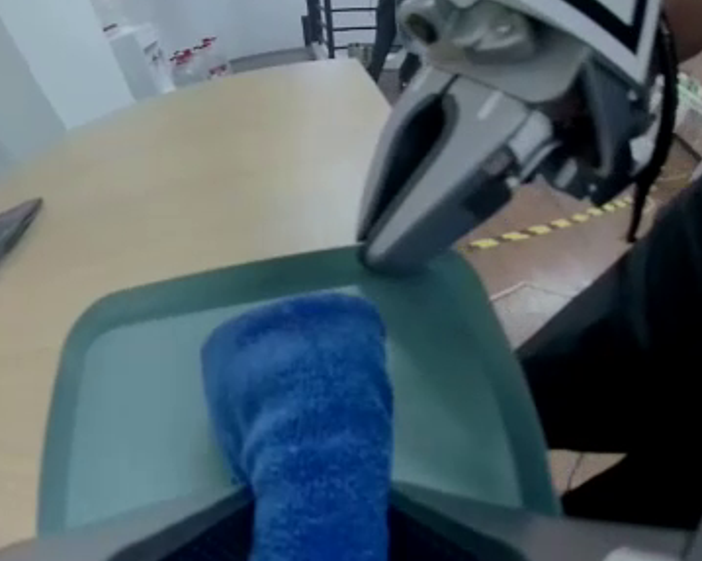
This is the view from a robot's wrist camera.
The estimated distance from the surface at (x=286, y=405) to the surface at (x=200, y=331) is 8.7 cm.
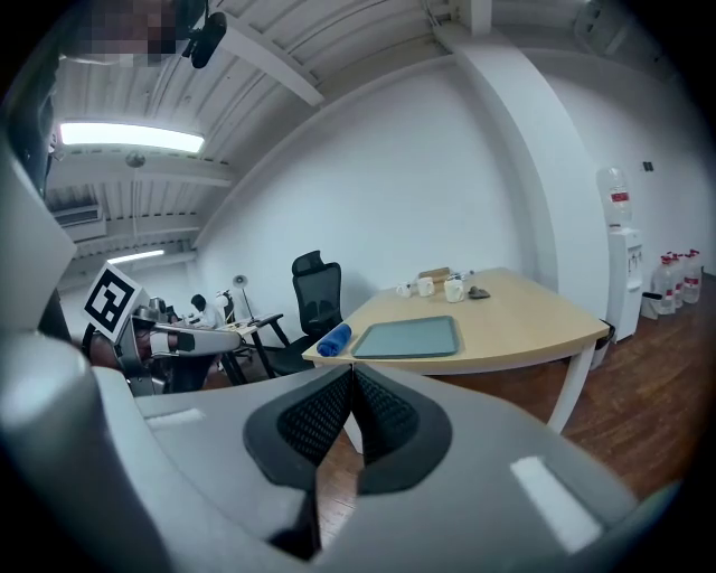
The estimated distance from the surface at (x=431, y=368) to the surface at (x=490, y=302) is 42.3 cm.
